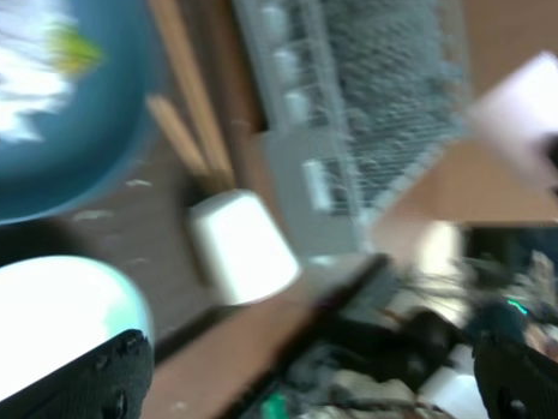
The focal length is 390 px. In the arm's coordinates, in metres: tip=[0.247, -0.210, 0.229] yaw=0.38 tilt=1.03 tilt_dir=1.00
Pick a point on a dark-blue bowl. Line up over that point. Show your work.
Dark-blue bowl: pixel (29, 180)
Spot straight below the gripper: (7, 283)
Error right in the picture ≈ 0.009 m
Error up in the picture ≈ 0.061 m
Picture right, in the arm's axes = (cos(yaw), sin(yaw)) = (cos(0.38), sin(0.38)) = (0.929, 0.371)
Picture up, in the arm's axes = (-sin(yaw), cos(yaw)) = (-0.371, 0.929)
Move = error right × picture right + error up × picture up = 0.009 × (0.929, 0.371) + 0.061 × (-0.371, 0.929) = (-0.014, 0.060) m
Goal = tip + move = (0.247, -0.210) + (-0.014, 0.060) = (0.233, -0.150) m
Distance to move = √((-0.014)² + 0.060²) = 0.062 m
Lined up to begin with (within 0.02 m)? 0.062 ≥ 0.02, so no
